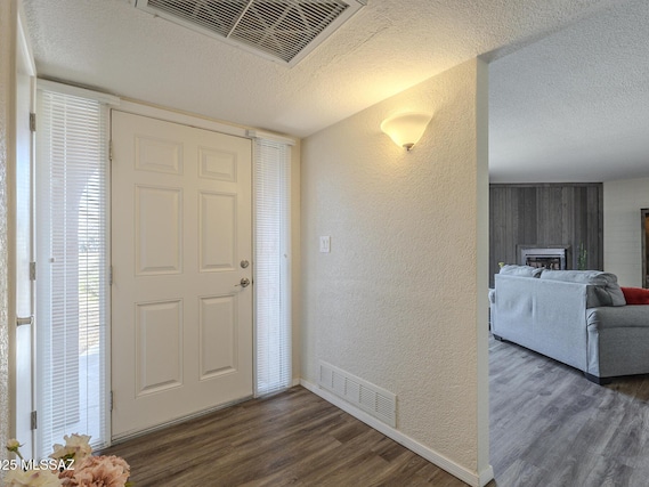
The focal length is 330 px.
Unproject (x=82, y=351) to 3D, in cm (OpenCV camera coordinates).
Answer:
(-141, 63, 199)

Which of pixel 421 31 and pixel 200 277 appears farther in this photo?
pixel 200 277

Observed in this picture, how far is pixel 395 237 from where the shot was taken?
80.7 inches

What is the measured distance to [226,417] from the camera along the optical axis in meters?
2.34

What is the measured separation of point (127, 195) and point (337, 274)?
1.50 meters

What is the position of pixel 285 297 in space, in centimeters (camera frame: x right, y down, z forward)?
(-32, 46, 281)

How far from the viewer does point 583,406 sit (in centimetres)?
236

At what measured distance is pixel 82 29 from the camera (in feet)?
4.83

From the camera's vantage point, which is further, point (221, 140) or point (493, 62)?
point (221, 140)

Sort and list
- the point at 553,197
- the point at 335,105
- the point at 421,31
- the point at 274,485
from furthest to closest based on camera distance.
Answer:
the point at 553,197 → the point at 335,105 → the point at 274,485 → the point at 421,31

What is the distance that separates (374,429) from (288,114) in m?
2.24

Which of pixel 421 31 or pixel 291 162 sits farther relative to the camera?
pixel 291 162

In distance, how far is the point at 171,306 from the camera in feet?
7.53

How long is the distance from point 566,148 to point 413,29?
317 cm

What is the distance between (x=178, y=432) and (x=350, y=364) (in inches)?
47.6

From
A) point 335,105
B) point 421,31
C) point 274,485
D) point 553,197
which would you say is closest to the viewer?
point 421,31

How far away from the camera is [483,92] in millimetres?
1639

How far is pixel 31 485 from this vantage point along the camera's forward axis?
61 centimetres

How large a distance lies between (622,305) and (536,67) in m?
2.30

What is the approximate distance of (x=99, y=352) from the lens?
2045 millimetres

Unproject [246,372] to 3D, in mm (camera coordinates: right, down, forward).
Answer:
(-598, 1008, 2594)

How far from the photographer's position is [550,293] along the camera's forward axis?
125 inches

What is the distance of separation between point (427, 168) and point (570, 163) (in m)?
3.66
